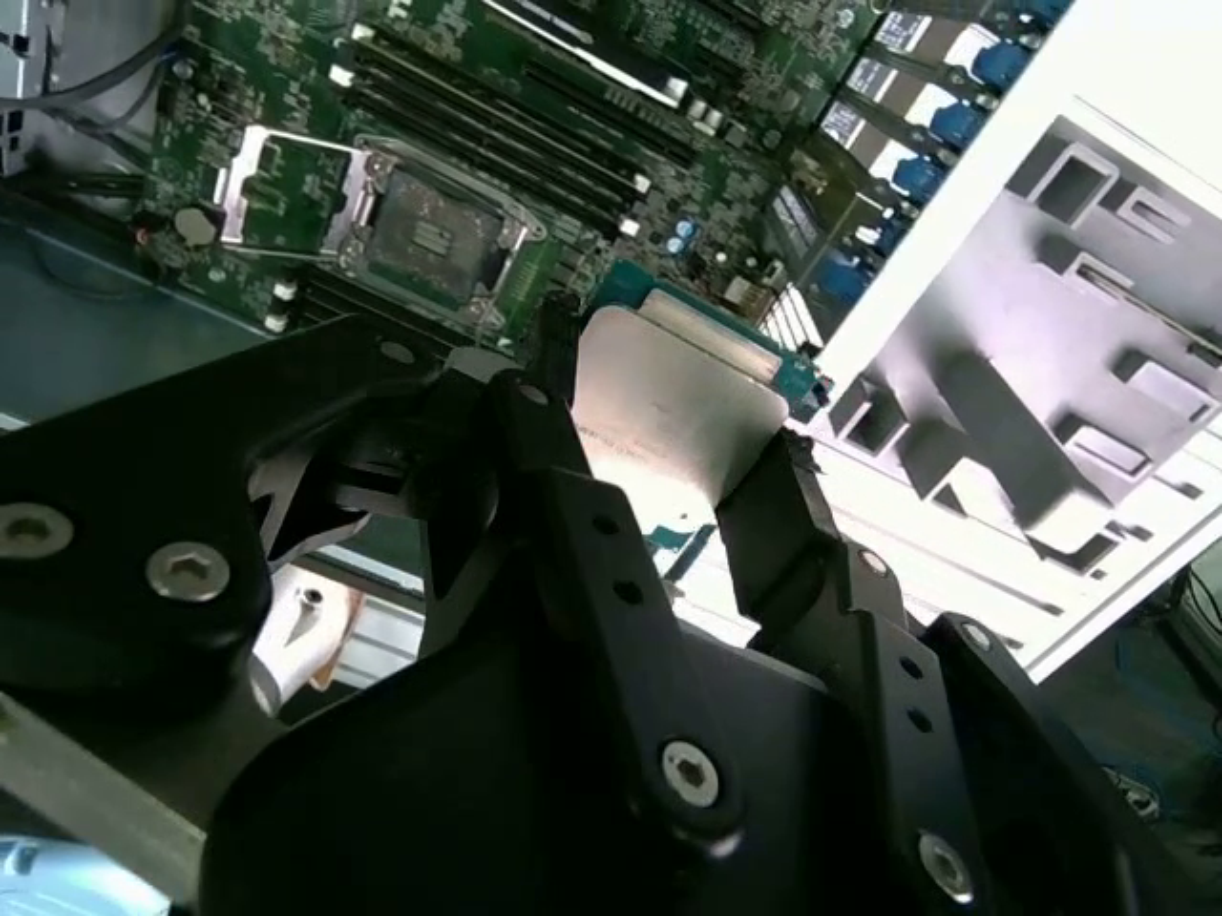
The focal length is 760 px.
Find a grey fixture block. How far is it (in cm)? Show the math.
Pixel: (1058, 506)
Opposite edges: (993, 472), (1046, 428)
Apparent span = √((1046 - 993)² + (472 - 428)²) = 69 px
Actual span ≈ 3.1 cm
Depth = focal length × actual span / apparent span = 760 × 3.1 / 69 = 34.1 cm
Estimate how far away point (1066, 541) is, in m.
0.326
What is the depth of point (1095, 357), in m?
0.428
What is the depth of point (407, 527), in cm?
34.8
